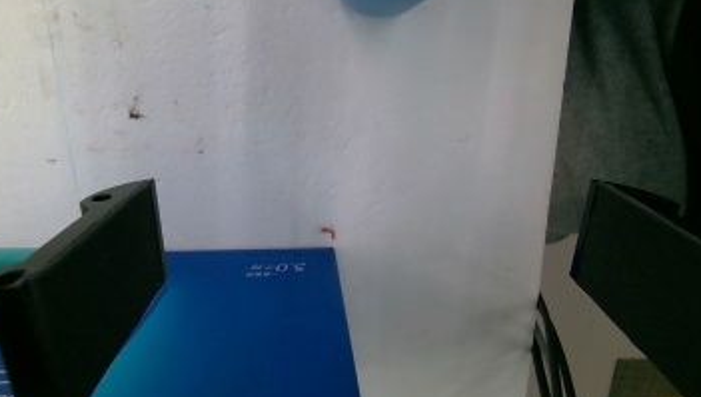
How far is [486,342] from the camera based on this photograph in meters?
0.315

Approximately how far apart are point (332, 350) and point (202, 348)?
54 millimetres

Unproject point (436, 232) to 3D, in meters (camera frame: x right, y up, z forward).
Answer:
(0.055, -0.022, 0.286)

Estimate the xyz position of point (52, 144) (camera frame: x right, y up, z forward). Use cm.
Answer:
(-17.5, 3.2, 24.4)

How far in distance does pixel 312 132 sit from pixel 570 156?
8.85 inches

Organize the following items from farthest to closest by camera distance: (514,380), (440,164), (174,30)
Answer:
1. (514,380)
2. (440,164)
3. (174,30)

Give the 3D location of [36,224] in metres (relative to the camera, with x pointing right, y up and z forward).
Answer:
(-0.193, -0.016, 0.256)

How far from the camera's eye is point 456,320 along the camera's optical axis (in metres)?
0.307

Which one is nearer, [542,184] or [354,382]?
[354,382]

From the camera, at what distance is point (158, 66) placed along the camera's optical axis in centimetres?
23.8

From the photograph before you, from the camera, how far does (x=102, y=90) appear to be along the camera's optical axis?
0.239 meters

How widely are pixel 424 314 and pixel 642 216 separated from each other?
233 millimetres

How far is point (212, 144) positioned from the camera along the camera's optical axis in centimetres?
25.4

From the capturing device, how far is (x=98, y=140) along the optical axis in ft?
0.808

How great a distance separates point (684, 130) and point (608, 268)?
0.331 meters

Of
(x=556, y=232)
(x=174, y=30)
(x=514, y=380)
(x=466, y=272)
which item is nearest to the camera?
(x=174, y=30)

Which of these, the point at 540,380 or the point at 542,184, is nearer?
the point at 542,184

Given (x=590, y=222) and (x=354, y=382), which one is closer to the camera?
(x=590, y=222)

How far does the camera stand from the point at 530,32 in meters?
0.256

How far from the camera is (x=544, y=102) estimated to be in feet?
0.885

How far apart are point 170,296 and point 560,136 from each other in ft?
1.032

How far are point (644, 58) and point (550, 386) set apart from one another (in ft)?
0.837

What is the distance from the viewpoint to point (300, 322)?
20.1 cm
